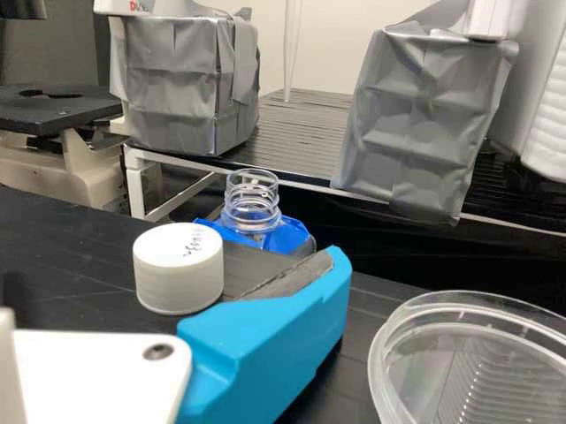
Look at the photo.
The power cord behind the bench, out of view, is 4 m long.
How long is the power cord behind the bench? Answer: 4 m
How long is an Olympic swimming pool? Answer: An Olympic swimming pool is 50 metres long.
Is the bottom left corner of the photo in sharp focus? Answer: No, it's blurry.
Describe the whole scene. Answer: A blue and white gripper reaches over a black surface, near a white cap and a clear round plastic container. A clear bottle with something bright blue around it is just behind. Further back are grey-covered pieces of equipment above a dark slatted platform.
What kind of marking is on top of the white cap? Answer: Small dark marks like handwriting
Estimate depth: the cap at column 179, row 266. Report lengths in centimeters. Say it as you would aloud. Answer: Sixteen centimetres.
